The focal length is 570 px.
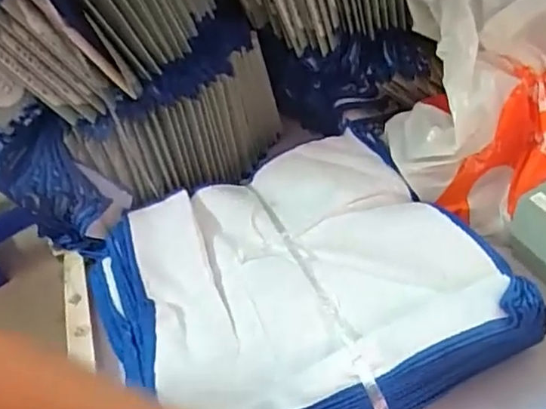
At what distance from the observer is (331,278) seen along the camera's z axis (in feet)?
1.577

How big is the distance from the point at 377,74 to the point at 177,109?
0.681 ft

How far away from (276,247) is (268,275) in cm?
2.8

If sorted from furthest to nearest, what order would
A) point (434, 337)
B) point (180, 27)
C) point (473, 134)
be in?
point (180, 27) > point (473, 134) > point (434, 337)

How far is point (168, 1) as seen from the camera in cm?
57.1

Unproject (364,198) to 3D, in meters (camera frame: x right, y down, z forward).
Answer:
(0.083, -0.005, 0.511)

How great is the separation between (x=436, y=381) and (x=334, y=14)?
362 mm

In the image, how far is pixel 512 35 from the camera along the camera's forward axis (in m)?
0.496

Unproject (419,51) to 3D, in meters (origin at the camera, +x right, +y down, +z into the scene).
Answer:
(0.153, -0.159, 0.587)

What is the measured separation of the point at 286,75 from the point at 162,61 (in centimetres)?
17.9

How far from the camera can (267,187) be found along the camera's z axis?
0.575 m

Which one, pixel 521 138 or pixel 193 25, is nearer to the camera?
pixel 521 138

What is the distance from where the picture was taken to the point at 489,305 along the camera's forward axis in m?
0.403

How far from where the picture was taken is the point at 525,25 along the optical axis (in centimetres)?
48.6

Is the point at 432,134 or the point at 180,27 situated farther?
the point at 180,27

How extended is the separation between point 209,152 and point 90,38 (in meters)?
0.157

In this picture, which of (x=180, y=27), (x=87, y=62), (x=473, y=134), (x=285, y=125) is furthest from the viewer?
(x=285, y=125)

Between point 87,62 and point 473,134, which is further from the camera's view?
point 87,62

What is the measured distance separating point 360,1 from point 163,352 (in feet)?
1.215

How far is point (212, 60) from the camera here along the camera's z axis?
23.37 inches

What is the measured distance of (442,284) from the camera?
44.1cm

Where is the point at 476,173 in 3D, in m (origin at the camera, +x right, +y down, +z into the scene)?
(0.191, -0.029, 0.516)

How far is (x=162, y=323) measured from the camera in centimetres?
48.9
